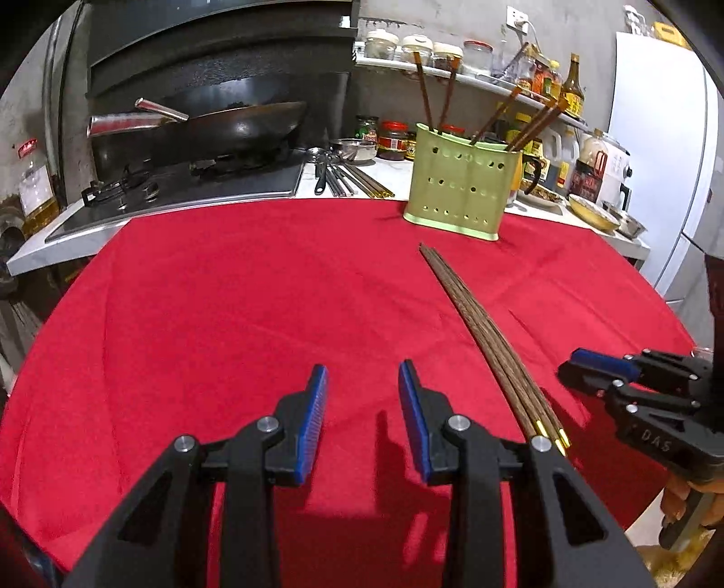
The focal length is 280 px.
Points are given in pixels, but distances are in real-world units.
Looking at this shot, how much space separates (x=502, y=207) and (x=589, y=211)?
1.587 ft

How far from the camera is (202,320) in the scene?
205 millimetres

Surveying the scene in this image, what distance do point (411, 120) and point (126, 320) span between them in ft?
2.774

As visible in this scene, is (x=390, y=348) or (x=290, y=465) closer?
(x=290, y=465)

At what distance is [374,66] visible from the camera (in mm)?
504

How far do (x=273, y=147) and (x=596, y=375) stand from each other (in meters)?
0.663

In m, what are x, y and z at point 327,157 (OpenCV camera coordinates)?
(-0.085, -0.370, 0.628)

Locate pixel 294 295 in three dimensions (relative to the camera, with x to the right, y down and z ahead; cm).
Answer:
(-5.8, -0.8, 23.8)

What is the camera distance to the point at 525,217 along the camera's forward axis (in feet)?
1.510

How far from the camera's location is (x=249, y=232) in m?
0.319

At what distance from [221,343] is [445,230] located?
307 mm

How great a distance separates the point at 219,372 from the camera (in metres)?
0.172

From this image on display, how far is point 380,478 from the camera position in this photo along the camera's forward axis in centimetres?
13.0

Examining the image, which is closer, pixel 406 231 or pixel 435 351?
pixel 435 351

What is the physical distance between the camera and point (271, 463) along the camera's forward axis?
0.200ft

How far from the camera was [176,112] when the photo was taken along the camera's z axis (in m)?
0.309

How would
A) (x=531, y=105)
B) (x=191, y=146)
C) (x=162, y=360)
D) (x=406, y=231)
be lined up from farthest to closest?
(x=531, y=105)
(x=191, y=146)
(x=406, y=231)
(x=162, y=360)

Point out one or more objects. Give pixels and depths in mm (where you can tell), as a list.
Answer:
- white fridge (656,158)
- wok (234,126): 397 mm
- green perforated utensil holder (461,186): 321 mm
- red cloth (225,293): 232 mm
